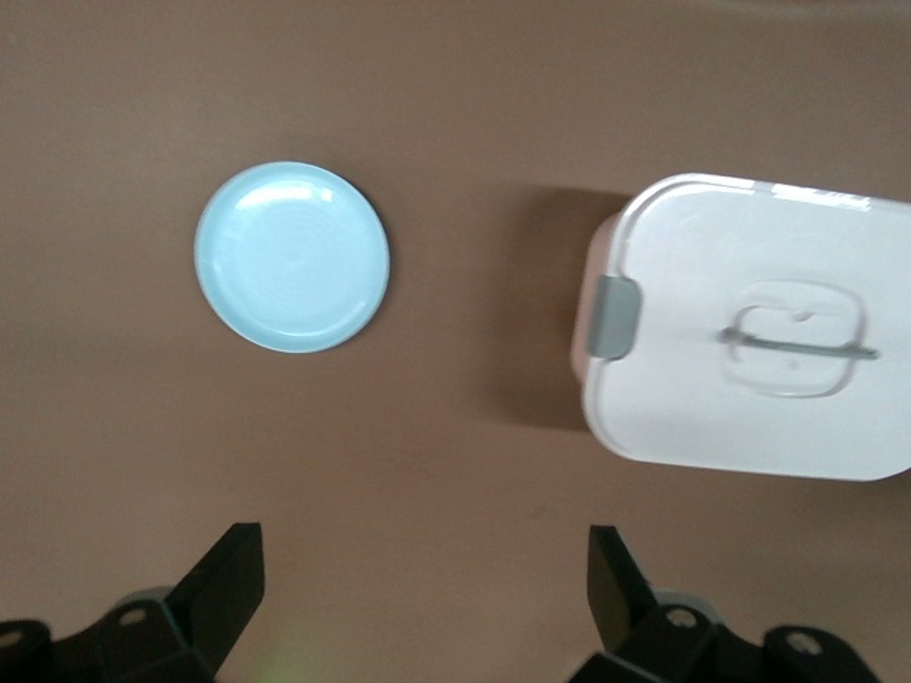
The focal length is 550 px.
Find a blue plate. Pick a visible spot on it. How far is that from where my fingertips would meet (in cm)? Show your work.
Where the fingertips would meet: pixel (425, 556), depth ≈ 16.4 cm
Blue plate: pixel (292, 248), depth ≈ 55.4 cm
Forward = object depth − fingertip depth = 55.4 − 16.4 = 39.0 cm
Right of the fingertips ≈ -15.8 cm
Down from the fingertips ≈ -16.2 cm
Straight-line distance = √(forward² + right² + down²) = √(39.0² + (-15.8)² + (-16.2)²) = 45.1 cm
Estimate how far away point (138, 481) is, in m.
0.595
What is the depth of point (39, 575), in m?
0.608
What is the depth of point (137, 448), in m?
0.587
